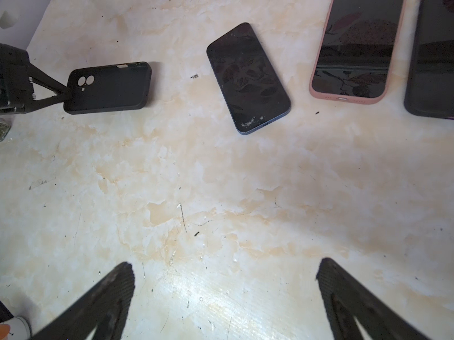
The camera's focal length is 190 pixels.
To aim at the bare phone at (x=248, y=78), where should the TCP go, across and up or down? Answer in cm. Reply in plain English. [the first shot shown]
Go 3.4 centimetres right and 6.6 centimetres up.
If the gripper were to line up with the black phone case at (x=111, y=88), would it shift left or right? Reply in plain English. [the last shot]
Hmm, left.
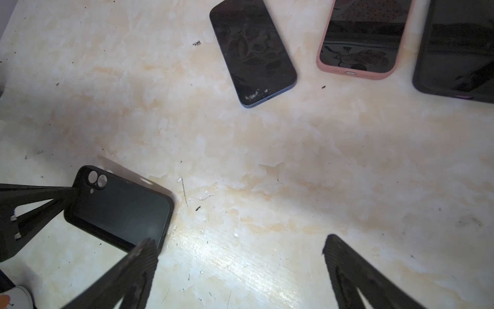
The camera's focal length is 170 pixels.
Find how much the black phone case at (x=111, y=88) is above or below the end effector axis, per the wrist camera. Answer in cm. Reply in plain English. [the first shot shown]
You need 4.8 centimetres up.
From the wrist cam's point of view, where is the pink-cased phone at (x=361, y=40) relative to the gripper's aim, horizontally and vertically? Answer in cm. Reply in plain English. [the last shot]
12.8 centimetres right and 9.9 centimetres up should do it.
